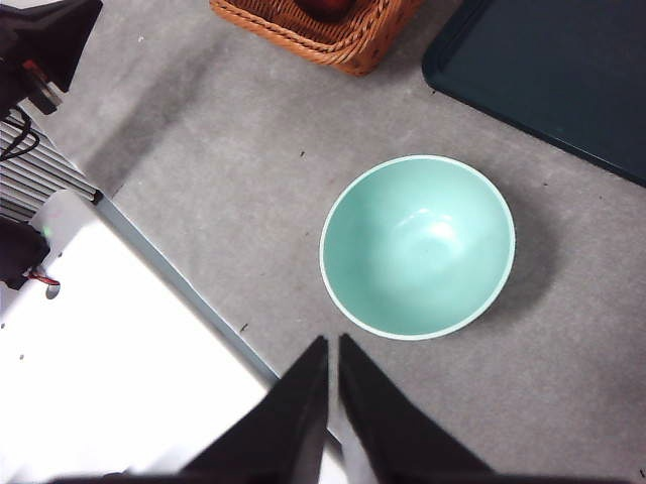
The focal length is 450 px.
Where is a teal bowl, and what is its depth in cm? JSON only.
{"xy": [416, 246], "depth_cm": 33.4}
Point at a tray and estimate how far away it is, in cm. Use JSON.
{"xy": [556, 72], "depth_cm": 33.5}
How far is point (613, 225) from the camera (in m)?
0.29
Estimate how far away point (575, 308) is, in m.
0.28
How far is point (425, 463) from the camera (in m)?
0.07
